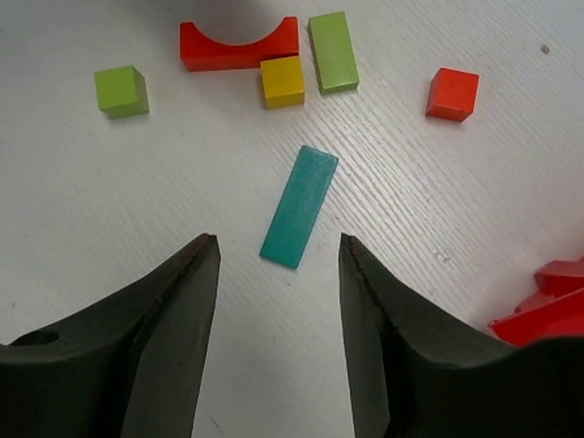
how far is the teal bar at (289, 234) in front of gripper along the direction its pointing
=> 4.0 in.
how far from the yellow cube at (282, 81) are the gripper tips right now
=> 7.5 in.
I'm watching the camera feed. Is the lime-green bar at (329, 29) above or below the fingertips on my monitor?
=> Above.
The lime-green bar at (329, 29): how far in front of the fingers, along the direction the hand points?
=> 8.3 in.
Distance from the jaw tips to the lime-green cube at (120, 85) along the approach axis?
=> 6.7 in.
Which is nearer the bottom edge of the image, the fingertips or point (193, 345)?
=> Point (193, 345).
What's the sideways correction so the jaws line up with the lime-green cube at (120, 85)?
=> Left: 4.2 in.
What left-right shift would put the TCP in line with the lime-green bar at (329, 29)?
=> Right: 1.0 in.
